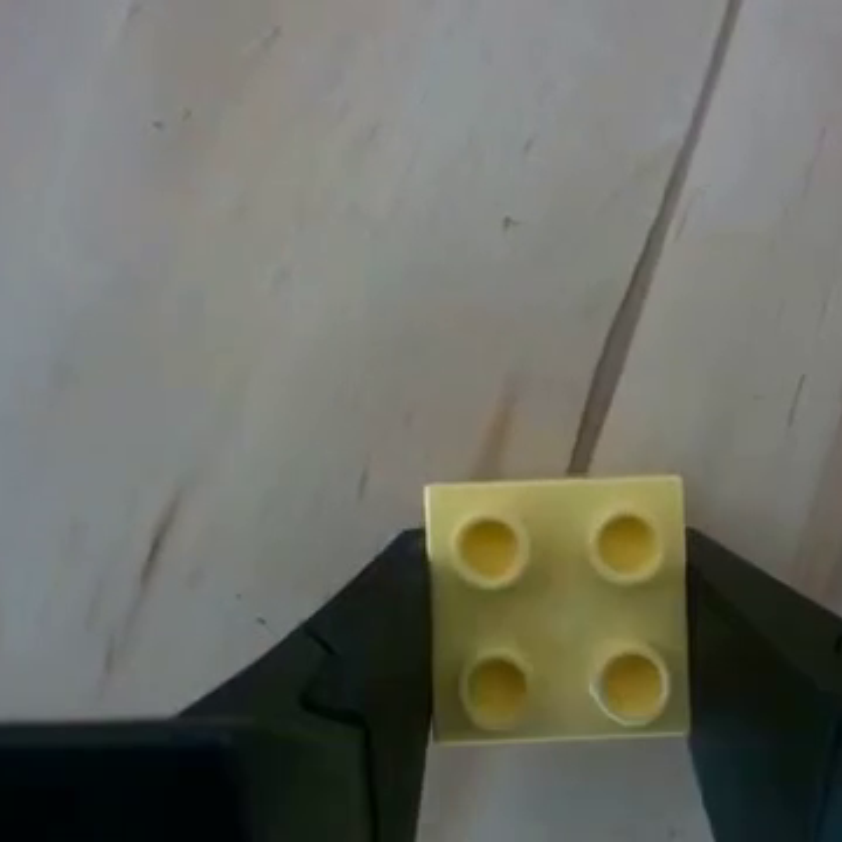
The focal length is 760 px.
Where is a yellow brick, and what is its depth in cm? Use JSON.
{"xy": [557, 550], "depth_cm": 9.1}
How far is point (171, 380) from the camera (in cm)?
10.3
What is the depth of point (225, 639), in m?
0.103
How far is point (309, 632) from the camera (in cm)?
7.4
